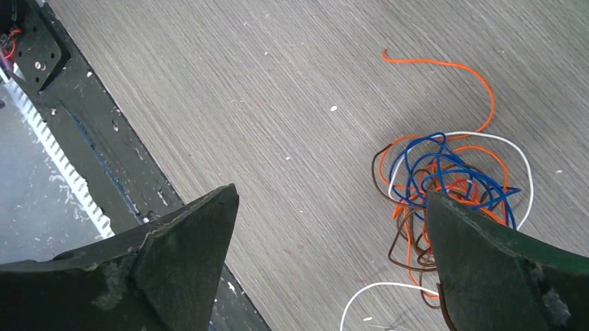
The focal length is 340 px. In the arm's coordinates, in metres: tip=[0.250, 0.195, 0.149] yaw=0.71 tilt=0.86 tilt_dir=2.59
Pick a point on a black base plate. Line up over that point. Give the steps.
Black base plate: pixel (47, 70)
Where the gripper would land: (388, 166)
Gap right in the picture: about -0.393 m
Gap up in the picture: about 0.095 m
Picture right, in the arm's axes = (cos(yaw), sin(yaw)) = (cos(0.71), sin(0.71)) = (0.758, 0.652)
Picture up, in the arm's axes = (-sin(yaw), cos(yaw)) = (-0.652, 0.758)
Move = gap right * picture right + gap up * picture up = -0.393 * (0.758, 0.652) + 0.095 * (-0.652, 0.758) = (-0.360, -0.184) m
New position = tip + move = (0.250, 0.195) + (-0.360, -0.184) = (-0.110, 0.011) m
Length of the move = sqrt((-0.360)^2 + (-0.184)^2) = 0.404 m
Lined up before the move (within 0.02 m)? 0.404 >= 0.02, so no
